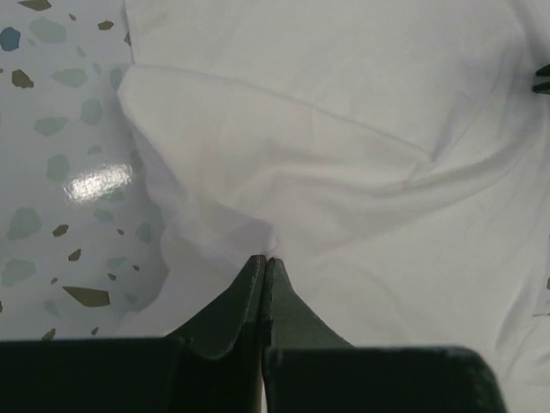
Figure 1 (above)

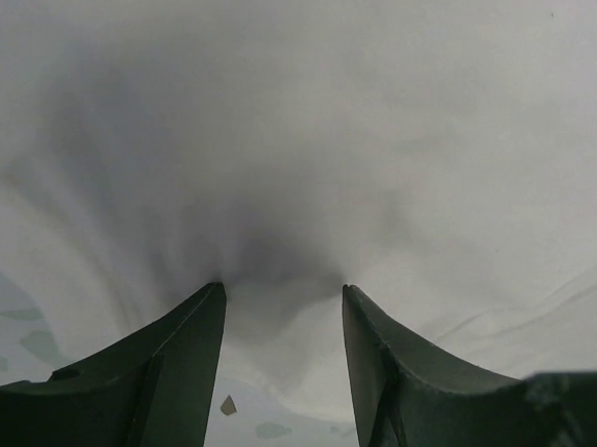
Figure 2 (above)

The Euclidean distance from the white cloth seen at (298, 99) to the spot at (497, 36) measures six centimetres.
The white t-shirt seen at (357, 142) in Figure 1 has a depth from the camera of thirty-three centimetres.
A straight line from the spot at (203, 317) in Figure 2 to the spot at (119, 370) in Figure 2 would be four centimetres long.
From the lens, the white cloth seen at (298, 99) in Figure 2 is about eleven centimetres away.
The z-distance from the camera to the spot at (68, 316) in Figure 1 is twenty-seven centimetres.
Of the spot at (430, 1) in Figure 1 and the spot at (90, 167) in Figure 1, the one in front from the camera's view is the spot at (90, 167) in Figure 1.
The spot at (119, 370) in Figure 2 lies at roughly seven centimetres from the camera.
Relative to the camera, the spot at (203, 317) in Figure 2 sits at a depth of eleven centimetres.
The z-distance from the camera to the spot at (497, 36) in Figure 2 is eleven centimetres.
